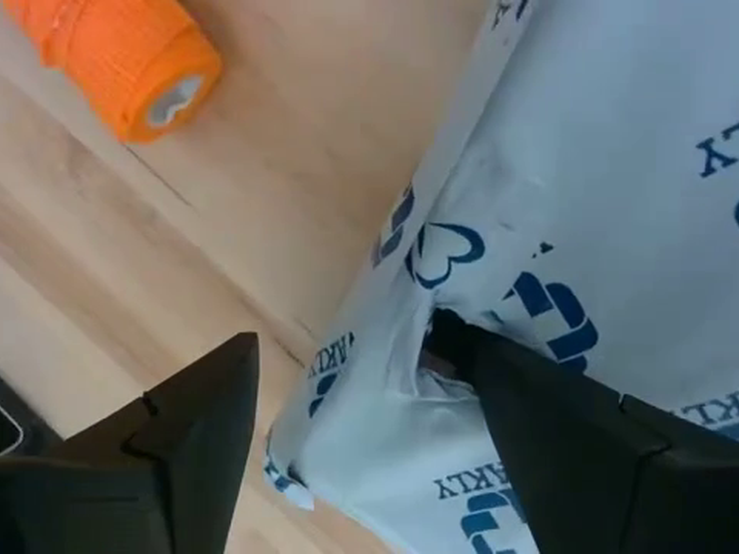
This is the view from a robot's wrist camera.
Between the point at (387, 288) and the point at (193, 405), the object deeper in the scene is the point at (387, 288).
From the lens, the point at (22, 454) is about 22.1cm away.
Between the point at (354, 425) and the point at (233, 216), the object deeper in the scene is the point at (233, 216).
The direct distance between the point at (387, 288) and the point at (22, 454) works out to 21.8cm.
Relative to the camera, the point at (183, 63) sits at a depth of 12.9cm.
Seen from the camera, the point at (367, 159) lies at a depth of 14.3cm.
